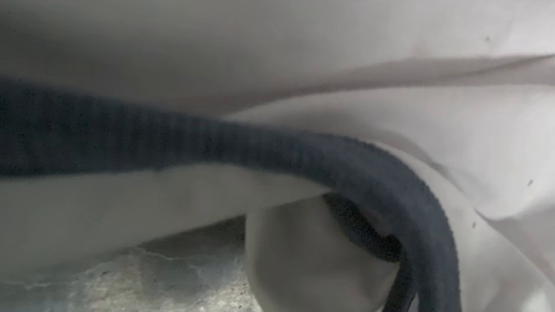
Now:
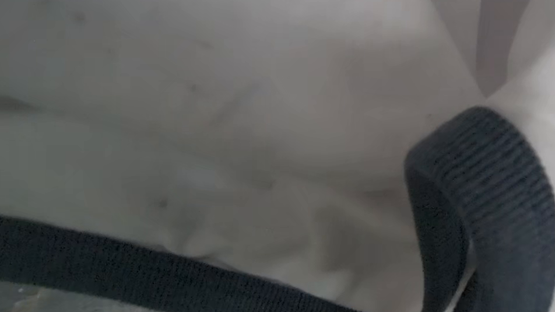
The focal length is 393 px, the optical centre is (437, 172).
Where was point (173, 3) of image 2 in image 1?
out of view
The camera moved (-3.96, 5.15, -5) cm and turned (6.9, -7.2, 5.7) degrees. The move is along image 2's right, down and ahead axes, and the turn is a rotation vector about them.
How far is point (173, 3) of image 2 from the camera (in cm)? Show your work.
In image 1: out of view, so can't triangulate
Depth ≈ 12.5 cm
